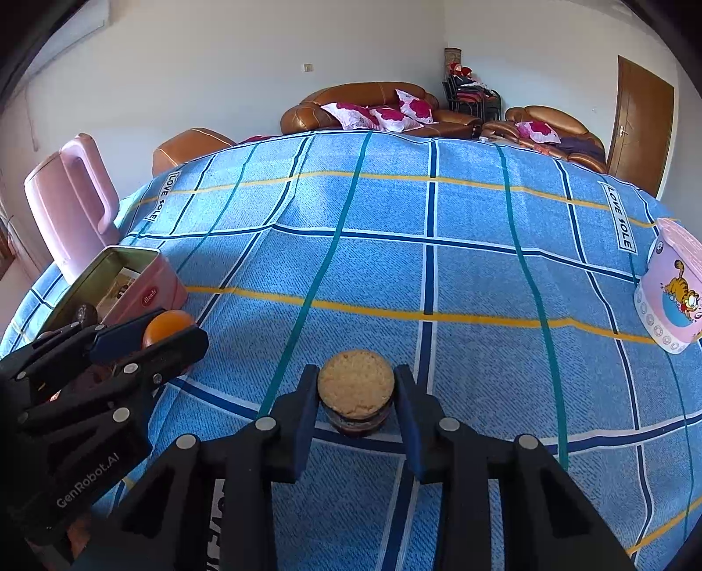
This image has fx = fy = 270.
<question>how far away is the jar at column 356, row 397 from the camera in this shot
A) 220 millimeters B) 47 millimeters C) 102 millimeters</question>
<answer>C</answer>
<question>Report the depth difference of the spot at pixel column 322, row 240 with respect to the spot at pixel column 522, row 288.
A) 230 millimeters B) 114 millimeters C) 56 millimeters</question>
<answer>C</answer>
<question>In this picture, how far from the camera is the spot at pixel column 394, row 105?
A) 6958 millimeters B) 3952 millimeters C) 1275 millimeters D) 2244 millimeters</question>
<answer>D</answer>
<question>Tell me how far into the scene the spot at pixel column 321, row 521 sits, measured from the camera.
A) 89 millimeters B) 137 millimeters C) 58 millimeters D) 37 millimeters</question>
<answer>A</answer>
